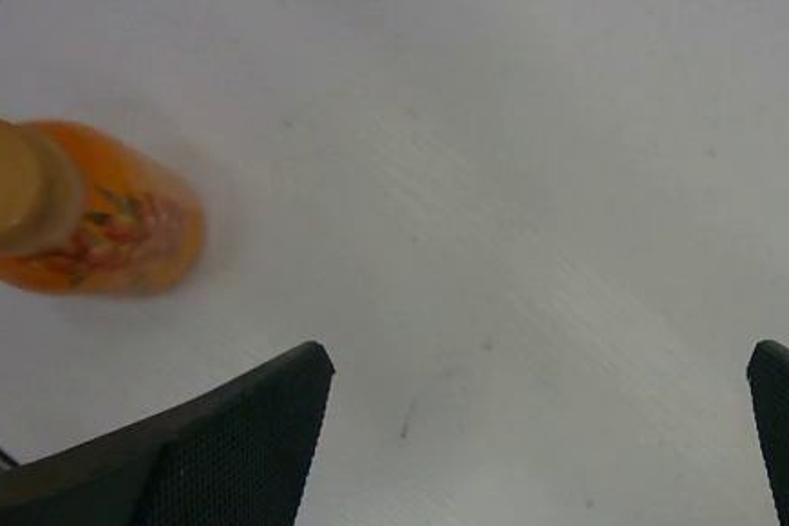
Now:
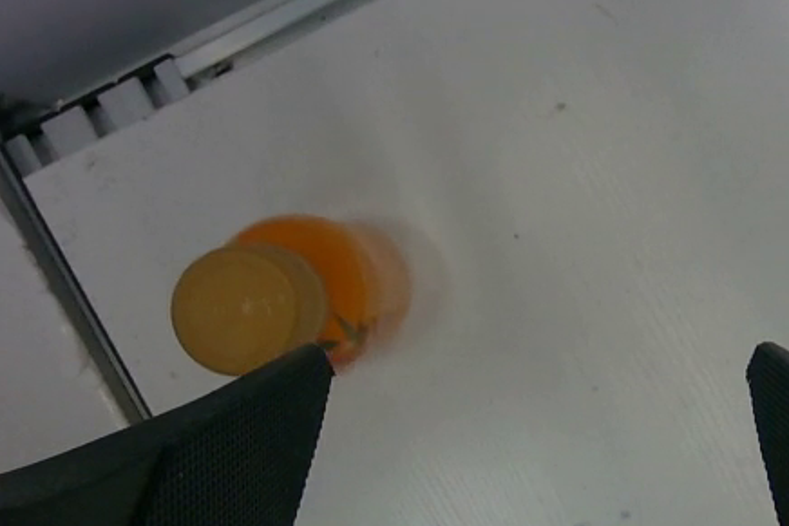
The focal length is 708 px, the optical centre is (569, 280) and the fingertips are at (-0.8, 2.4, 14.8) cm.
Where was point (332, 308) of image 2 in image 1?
[92, 182]
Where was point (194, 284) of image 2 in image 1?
out of view
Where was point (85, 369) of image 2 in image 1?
out of view
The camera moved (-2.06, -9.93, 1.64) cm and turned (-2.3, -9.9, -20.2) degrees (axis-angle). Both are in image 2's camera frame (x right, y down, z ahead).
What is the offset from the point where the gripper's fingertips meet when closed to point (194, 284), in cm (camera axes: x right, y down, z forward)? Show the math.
Same point in image 1: out of view, so can't triangulate
Depth ≈ 20.1 cm
Right of the camera = (x − centre x) × depth / focal length = (194 − 569) × 20.1 / 708 = -10.6 cm
Down from the camera = (y − centre y) × depth / focal length = (284 − 280) × 20.1 / 708 = 0.1 cm
Offset = (right, down, depth) − fingertips = (-10.6, 0.1, 20.1) − (-0.8, 2.4, 14.8) = (-9.8, -2.3, 5.3) cm
Between the fingers? no
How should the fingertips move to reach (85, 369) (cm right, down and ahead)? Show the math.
Same point in image 1: out of view, so can't triangulate
Depth ≈ 30.6 cm
Right of the camera ≈ -21.2 cm
Down from the camera ≈ 3.9 cm
Offset = (right, down, depth) − fingertips = (-21.2, 3.9, 30.6) − (-0.8, 2.4, 14.8) = (-20.4, 1.5, 15.8) cm
Between the fingers? no
